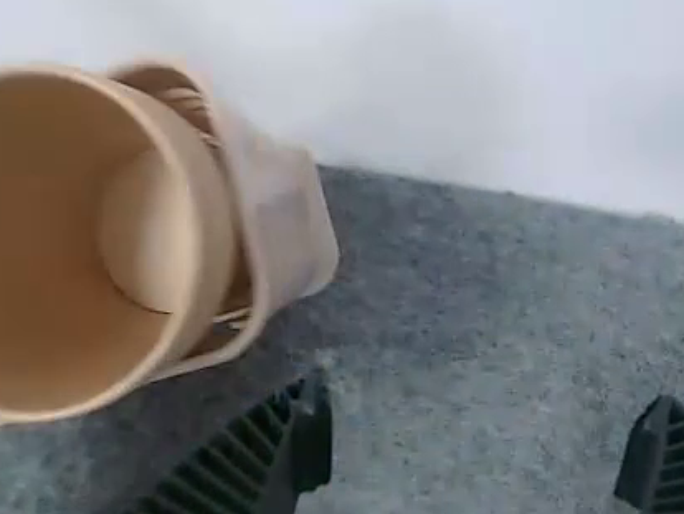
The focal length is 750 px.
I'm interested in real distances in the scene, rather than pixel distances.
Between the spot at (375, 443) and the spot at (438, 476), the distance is 2.8 cm.
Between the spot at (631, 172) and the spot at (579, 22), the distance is 7.2 cm.
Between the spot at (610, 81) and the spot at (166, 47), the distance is 20.0 cm.
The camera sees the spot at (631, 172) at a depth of 32.7 cm.
